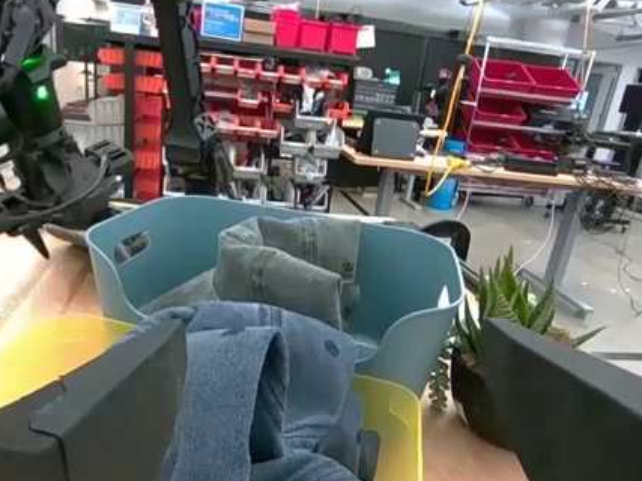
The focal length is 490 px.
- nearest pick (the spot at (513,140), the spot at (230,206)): spot at (230,206)
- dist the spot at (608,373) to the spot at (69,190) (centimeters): 50.3
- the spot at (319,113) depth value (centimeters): 260.7
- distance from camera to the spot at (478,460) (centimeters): 35.6
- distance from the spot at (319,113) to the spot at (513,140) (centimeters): 485.5
